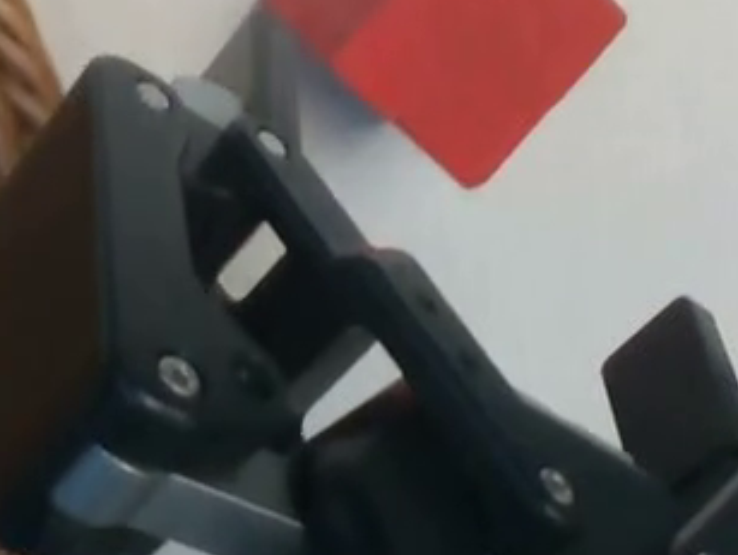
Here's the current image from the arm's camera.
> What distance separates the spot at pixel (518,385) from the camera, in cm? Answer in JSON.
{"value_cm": 41.0}
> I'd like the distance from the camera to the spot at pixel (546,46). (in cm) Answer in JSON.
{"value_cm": 31.8}
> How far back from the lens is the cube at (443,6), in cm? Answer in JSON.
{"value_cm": 30.7}
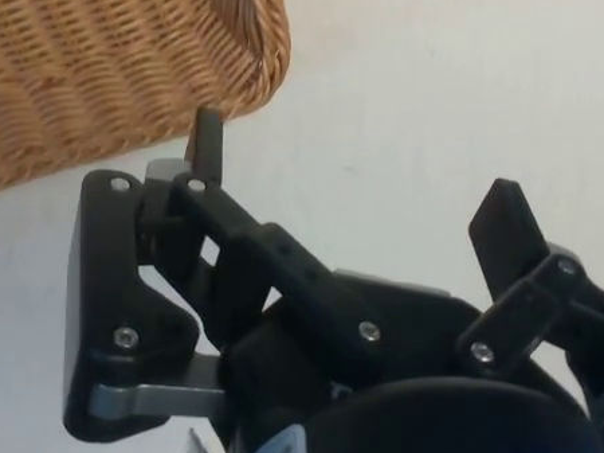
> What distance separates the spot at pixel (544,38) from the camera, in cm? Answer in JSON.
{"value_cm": 52.2}
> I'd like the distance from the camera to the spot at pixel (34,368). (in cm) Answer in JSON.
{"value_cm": 57.0}
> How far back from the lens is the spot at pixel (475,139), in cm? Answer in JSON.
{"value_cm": 55.3}
